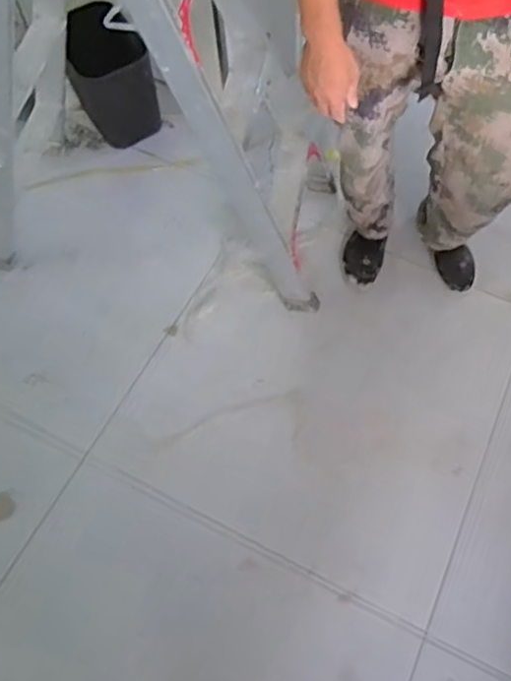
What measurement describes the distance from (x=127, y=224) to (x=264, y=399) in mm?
595

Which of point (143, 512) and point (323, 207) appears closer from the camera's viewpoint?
point (143, 512)

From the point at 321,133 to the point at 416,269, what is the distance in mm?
430

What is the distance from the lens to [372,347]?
5.378 feet

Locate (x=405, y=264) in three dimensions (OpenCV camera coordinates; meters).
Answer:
(0.380, -0.195, 1.709)

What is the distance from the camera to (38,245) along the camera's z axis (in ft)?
5.926

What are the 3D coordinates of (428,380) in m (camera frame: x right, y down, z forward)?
(0.403, 0.089, 1.593)

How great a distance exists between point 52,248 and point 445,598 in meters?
1.222

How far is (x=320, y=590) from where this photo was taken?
142.7 cm

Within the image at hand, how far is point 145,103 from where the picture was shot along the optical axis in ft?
6.222

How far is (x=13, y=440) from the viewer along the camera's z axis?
63.29 inches

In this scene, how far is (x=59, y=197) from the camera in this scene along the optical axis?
6.017 ft

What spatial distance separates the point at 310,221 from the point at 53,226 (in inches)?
25.79

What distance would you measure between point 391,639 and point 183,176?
1187 mm

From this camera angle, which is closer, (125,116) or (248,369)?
(248,369)

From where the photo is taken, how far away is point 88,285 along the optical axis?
1.764 metres

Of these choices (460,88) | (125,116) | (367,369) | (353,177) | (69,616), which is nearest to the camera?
(460,88)

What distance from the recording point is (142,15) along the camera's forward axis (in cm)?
106.8

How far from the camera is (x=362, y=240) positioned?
1.729 meters

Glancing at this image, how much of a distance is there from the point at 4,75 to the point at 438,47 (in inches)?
29.74

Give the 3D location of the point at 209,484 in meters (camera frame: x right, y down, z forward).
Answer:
(-0.090, 0.293, 1.538)

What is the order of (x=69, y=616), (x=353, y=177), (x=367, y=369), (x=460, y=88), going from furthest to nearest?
(x=367, y=369) > (x=69, y=616) > (x=353, y=177) > (x=460, y=88)
